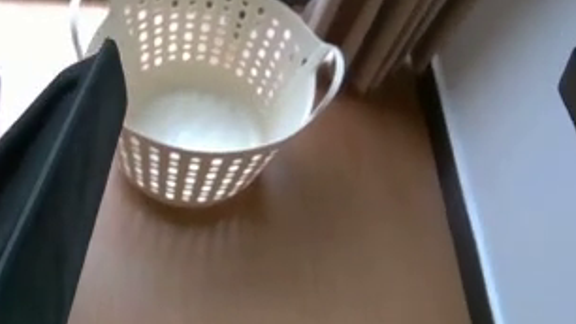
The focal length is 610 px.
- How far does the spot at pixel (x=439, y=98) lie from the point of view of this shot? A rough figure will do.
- From the look of it, the spot at pixel (x=439, y=98) is 1.4 meters from the camera.
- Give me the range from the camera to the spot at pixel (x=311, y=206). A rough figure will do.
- The spot at pixel (x=311, y=206) lies at roughly 1.3 meters from the camera.
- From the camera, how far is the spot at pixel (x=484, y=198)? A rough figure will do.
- The camera sees the spot at pixel (x=484, y=198) at a depth of 1.3 meters.
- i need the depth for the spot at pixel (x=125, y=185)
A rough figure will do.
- From the lens, the spot at pixel (x=125, y=185) is about 1.2 meters away.
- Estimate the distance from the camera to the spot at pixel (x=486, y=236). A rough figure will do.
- The depth of the spot at pixel (x=486, y=236) is 1.2 meters.
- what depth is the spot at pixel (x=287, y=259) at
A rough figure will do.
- The z-distance from the camera to the spot at pixel (x=287, y=259) is 1.3 meters.
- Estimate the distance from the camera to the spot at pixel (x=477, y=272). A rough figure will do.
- In camera coordinates, the spot at pixel (x=477, y=272) has a depth of 1.3 meters.
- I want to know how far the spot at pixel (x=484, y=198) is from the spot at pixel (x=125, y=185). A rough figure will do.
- The Euclidean distance from the spot at pixel (x=484, y=198) to the spot at pixel (x=125, y=185) measures 0.7 meters.
